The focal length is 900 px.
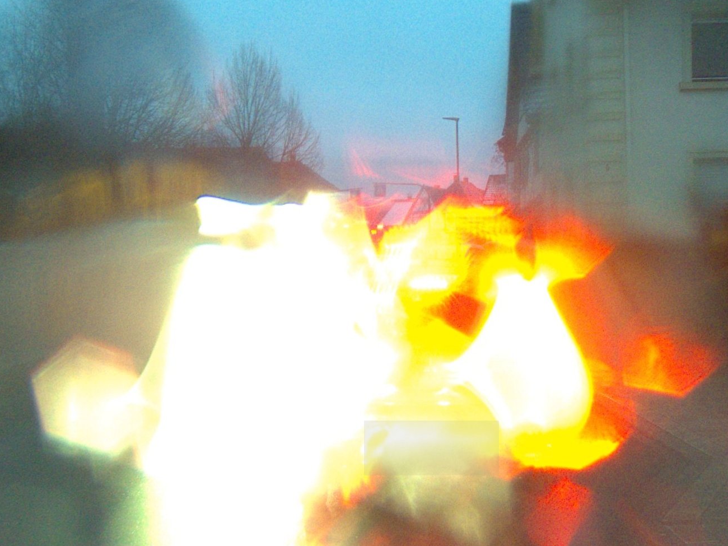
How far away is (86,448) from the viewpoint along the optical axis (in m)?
7.33

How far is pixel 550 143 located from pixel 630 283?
8670 mm

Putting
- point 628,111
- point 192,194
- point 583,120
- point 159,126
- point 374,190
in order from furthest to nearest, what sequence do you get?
point 374,190
point 192,194
point 159,126
point 583,120
point 628,111

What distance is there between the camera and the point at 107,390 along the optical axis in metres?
10.6

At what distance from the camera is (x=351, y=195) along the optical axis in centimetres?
7098

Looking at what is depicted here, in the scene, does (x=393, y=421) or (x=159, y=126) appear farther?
(x=159, y=126)

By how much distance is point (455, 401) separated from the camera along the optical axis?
517 centimetres

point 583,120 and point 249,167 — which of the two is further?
point 249,167

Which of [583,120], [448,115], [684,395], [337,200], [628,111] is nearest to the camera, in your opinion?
[448,115]

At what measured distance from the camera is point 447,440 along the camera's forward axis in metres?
5.09

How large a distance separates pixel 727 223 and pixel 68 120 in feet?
69.3

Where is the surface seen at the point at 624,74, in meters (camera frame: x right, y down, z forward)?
(4.91, -3.57, 16.82)

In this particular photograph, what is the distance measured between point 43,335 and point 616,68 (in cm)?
1179

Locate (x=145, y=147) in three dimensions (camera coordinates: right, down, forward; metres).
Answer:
(-6.61, -3.63, 27.65)

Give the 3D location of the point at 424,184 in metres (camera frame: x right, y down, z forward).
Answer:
(4.27, -5.95, 63.45)

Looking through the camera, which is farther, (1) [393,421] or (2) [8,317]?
(2) [8,317]

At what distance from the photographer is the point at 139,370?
12172mm

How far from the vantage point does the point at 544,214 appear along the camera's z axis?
26266mm

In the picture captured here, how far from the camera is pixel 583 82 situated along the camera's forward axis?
1771cm

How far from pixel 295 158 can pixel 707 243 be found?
33428 mm

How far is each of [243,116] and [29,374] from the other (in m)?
36.9

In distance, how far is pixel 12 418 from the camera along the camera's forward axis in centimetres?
885

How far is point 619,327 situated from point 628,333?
0.18 m
